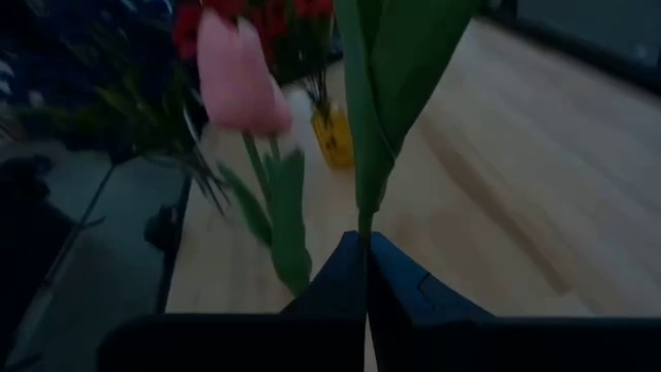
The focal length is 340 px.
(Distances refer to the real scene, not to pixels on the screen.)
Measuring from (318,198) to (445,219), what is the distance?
0.649 feet

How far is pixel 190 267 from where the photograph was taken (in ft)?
1.714

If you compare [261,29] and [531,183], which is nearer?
[261,29]

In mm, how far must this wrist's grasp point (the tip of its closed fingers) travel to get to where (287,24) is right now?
282

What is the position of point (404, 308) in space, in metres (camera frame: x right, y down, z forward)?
(0.013, 0.022, 0.062)

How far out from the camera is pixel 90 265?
2142 mm

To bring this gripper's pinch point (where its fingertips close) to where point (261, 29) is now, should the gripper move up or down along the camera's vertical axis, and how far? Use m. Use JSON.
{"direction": "up", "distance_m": 0.167}

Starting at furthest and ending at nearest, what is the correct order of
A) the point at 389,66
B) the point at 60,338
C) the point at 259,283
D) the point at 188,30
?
1. the point at 60,338
2. the point at 259,283
3. the point at 188,30
4. the point at 389,66

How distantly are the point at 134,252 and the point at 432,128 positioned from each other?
6.952ft

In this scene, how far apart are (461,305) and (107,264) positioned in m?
2.518

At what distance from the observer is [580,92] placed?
48.1 cm

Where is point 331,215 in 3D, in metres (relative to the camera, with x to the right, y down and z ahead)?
(-0.003, 0.040, 0.492)

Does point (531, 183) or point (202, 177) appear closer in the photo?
point (531, 183)

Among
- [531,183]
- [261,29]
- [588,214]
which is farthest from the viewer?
[531,183]

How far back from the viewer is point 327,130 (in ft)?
1.715

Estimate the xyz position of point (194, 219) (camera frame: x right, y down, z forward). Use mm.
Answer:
(-251, 57, 606)

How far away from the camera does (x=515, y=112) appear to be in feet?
1.649

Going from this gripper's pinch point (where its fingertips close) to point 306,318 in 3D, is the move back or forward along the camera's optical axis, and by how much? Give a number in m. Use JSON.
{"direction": "back", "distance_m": 0.074}

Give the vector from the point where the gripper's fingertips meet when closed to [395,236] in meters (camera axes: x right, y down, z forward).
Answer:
(0.068, 0.042, 0.317)

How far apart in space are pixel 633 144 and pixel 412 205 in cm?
26.7

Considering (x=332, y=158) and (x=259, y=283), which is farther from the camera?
(x=332, y=158)

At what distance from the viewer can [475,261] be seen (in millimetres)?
365

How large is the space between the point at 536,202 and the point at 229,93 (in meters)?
0.378

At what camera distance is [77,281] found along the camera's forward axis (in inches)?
81.38

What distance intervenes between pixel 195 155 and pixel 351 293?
476 millimetres

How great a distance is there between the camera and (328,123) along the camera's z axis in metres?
0.519

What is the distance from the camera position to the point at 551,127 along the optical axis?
45.7cm
